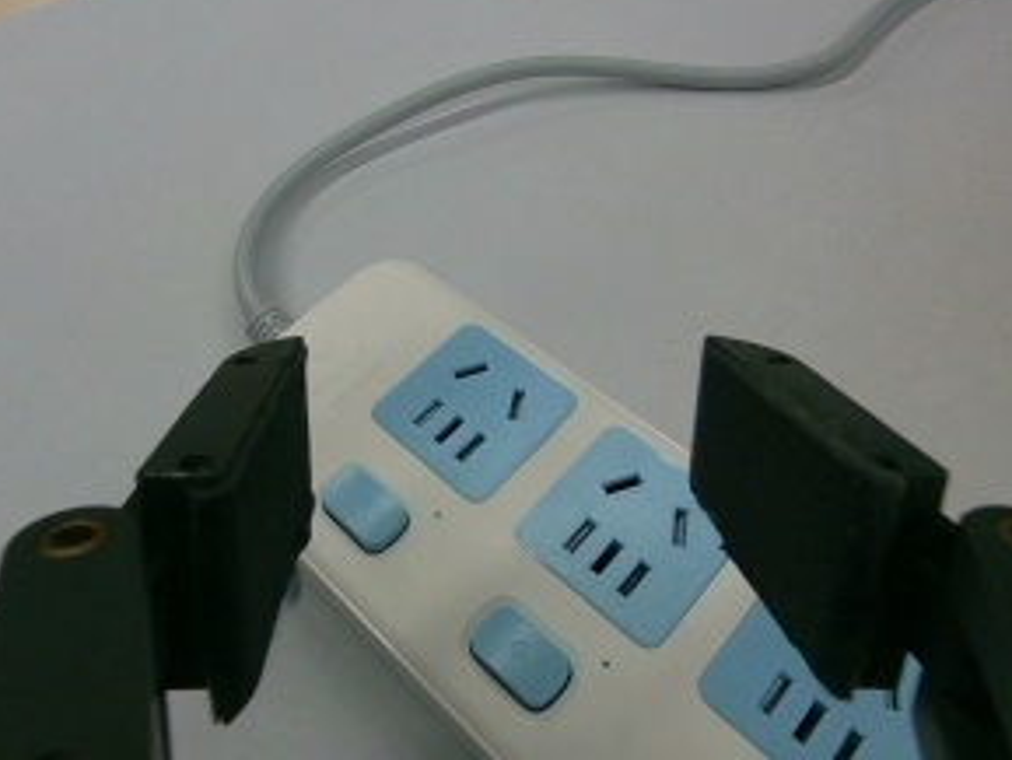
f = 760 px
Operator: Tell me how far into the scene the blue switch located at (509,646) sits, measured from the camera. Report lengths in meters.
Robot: I'd say 0.137 m.
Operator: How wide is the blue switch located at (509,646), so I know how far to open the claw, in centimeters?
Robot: Around 1.2 cm, I'd say.
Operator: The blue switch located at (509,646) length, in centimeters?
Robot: Roughly 1.7 cm at its longest.
